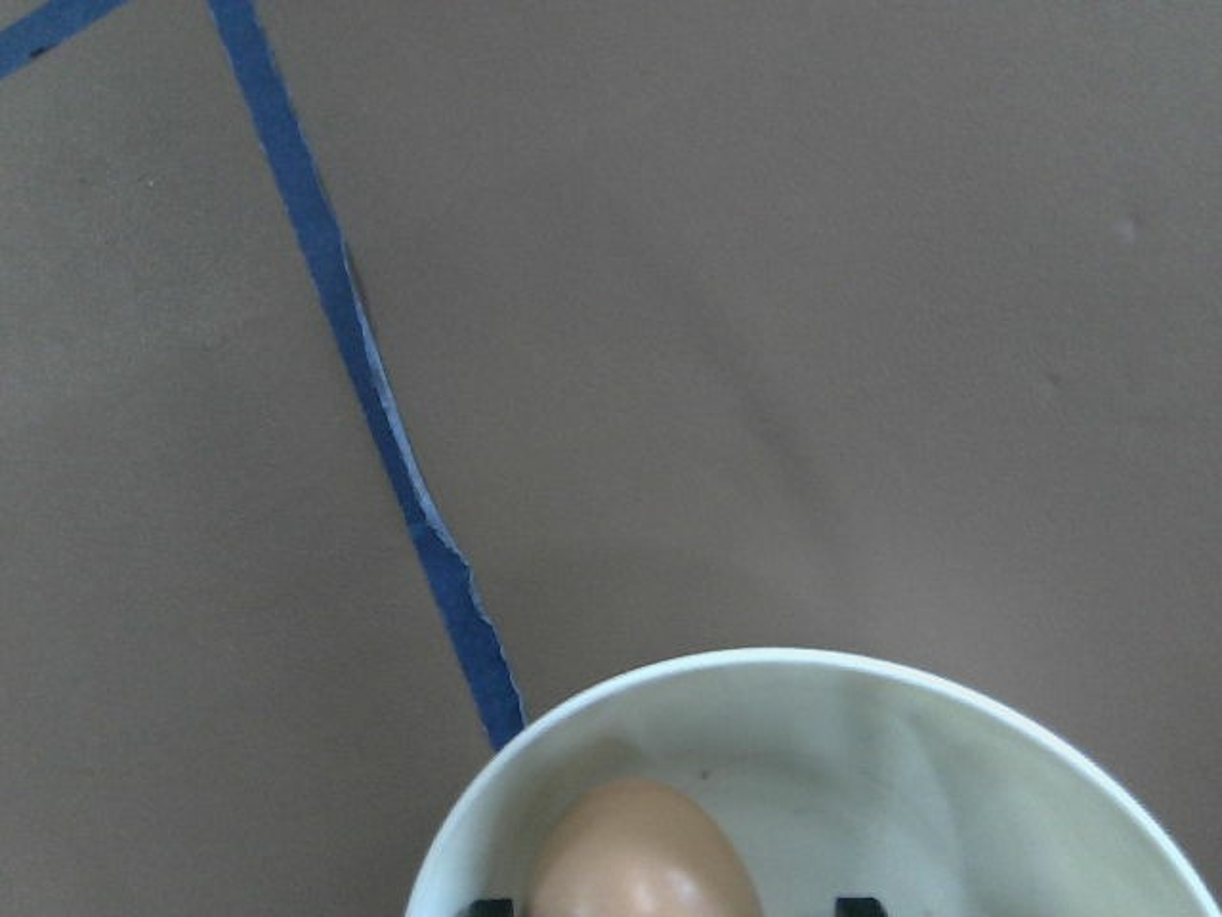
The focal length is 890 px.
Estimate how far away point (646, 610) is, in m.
0.178
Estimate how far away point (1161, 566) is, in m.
0.158
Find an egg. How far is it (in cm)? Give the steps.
Pixel: (634, 849)
Edge pixels: (541, 848), (734, 848)
Apparent span = 734 - 541 = 193 px
Actual span ≈ 3.6 cm
Distance from the camera = focal length × actual span / apparent span = 890 × 3.6 / 193 = 16.6 cm
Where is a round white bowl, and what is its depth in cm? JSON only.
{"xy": [860, 774], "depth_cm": 16.6}
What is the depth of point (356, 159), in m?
0.187
